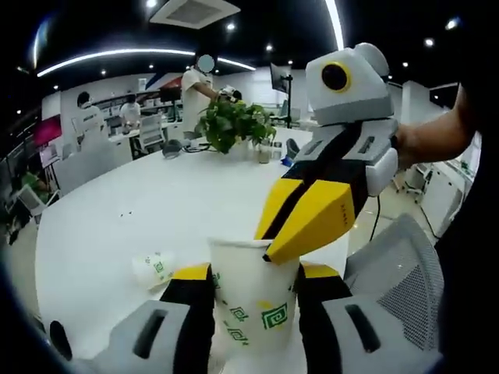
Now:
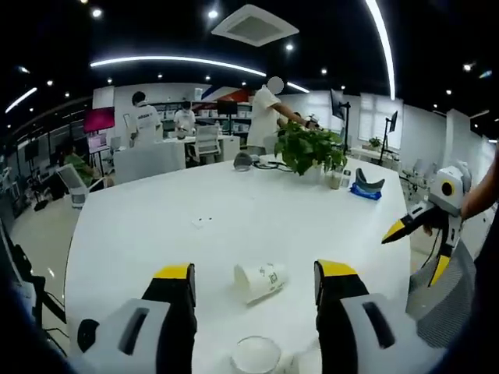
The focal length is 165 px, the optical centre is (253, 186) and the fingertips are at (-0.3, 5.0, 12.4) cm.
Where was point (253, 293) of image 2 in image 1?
[142, 283]
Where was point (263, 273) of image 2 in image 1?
[148, 263]
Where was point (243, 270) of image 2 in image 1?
[132, 263]
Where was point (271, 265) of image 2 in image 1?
[158, 254]
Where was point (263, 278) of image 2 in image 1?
[149, 268]
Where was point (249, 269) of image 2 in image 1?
[136, 261]
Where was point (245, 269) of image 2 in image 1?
[133, 262]
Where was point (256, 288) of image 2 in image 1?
[142, 278]
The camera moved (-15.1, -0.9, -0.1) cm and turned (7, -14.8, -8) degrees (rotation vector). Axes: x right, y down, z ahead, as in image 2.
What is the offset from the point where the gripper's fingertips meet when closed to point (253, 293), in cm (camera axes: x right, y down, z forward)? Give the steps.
Same point in image 1: (142, 283)
Lens distortion: too large to triangulate
Depth ≈ 22.3 cm
Right of the camera ≈ 0.1 cm
Down from the camera ≈ 16.9 cm
From the fingertips = (right, down, depth) - fingertips = (0.1, 16.9, 22.3) - (-0.3, 5.0, 12.4) = (0.4, 11.9, 9.9) cm
Between the fingers? no
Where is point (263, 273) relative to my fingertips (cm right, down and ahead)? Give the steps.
Same point in image 1: (148, 263)
Lens distortion: too large to triangulate
Depth ≈ 24.8 cm
Right of the camera ≈ 1.6 cm
Down from the camera ≈ 14.4 cm
From the fingertips = (right, down, depth) - fingertips = (1.6, 14.4, 24.8) - (-0.3, 5.0, 12.4) = (1.9, 9.4, 12.4) cm
Between the fingers? no
